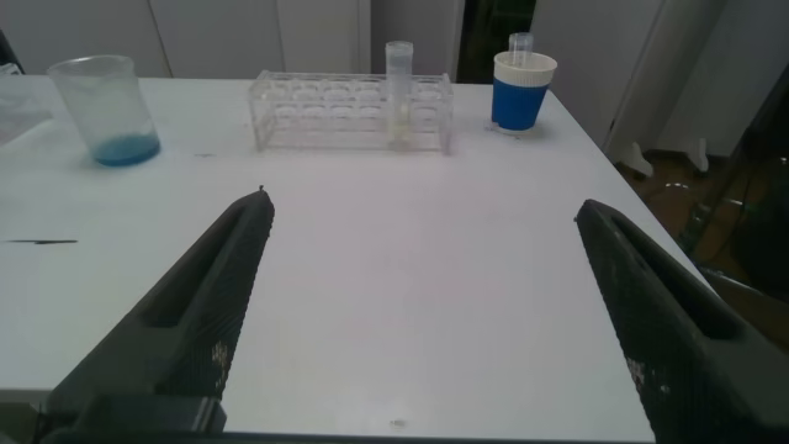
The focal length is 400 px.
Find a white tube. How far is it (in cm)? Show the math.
Location: (400, 91)
Edge pixels: (400, 41), (400, 149)
Size in pixels = 149 - 41 = 108 px
Physical size ~ 12.4 cm
Depth = focal length * physical size / size in pixels = 400 * 12.4 / 108 = 45.9 cm
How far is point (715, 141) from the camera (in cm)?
179.6
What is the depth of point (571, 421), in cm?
24.5
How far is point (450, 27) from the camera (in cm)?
114.8
